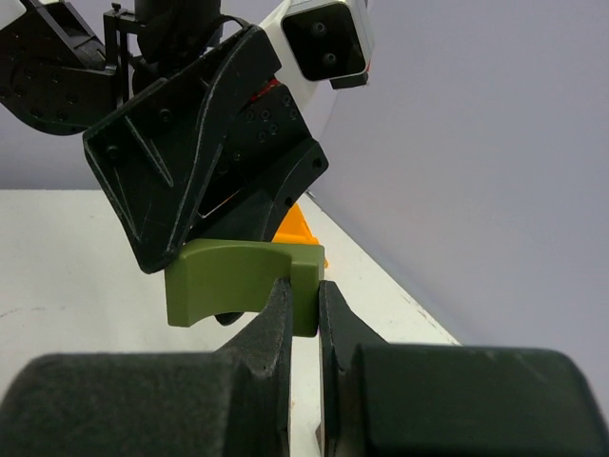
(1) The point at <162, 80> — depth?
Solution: Along the camera's viewing axis, the point at <162, 80> is 6 inches out.
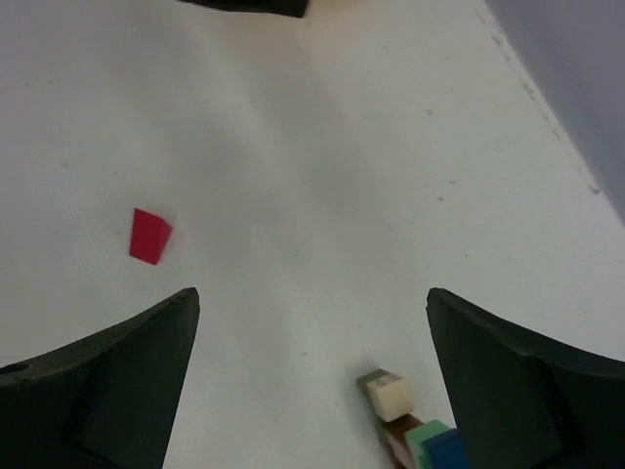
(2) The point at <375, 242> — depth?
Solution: Along the camera's viewing axis, the point at <375, 242> is 16 inches out.
